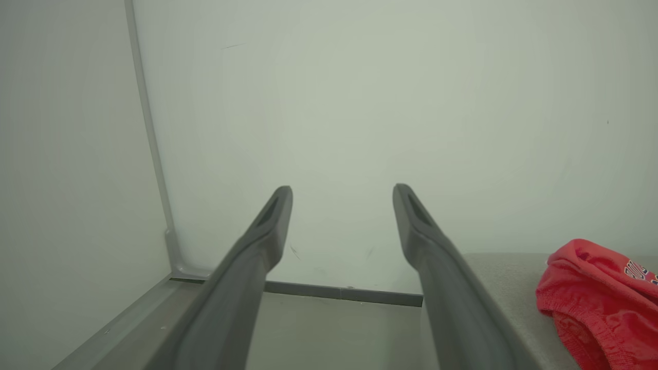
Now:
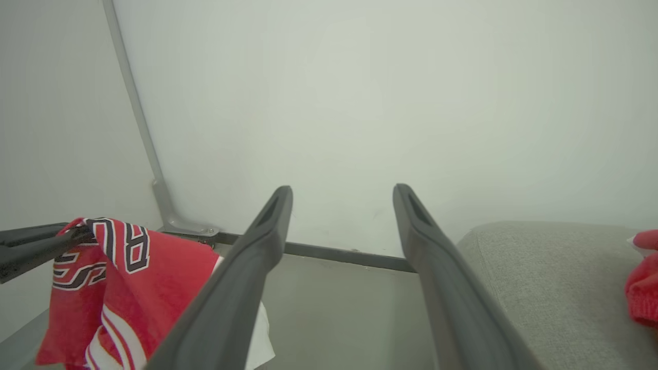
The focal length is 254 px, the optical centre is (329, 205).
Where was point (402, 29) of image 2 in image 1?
[379, 113]
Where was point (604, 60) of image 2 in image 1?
[526, 132]
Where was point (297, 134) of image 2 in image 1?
[299, 189]
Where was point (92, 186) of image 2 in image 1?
[117, 237]
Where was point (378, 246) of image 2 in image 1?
[371, 282]
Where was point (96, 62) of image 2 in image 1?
[129, 133]
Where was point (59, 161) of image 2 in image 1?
[93, 216]
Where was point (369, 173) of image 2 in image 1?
[359, 220]
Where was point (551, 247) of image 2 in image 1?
[497, 271]
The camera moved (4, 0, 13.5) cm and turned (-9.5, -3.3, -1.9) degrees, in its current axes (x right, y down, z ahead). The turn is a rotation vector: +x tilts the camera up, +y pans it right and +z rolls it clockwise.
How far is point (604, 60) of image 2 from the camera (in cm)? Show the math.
In image 1: (526, 132)
Lens distortion: too large to triangulate
Depth ≈ 44.2 cm
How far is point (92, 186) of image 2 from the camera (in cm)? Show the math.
In image 1: (117, 237)
Lens distortion: too large to triangulate
Depth ≈ 69.0 cm
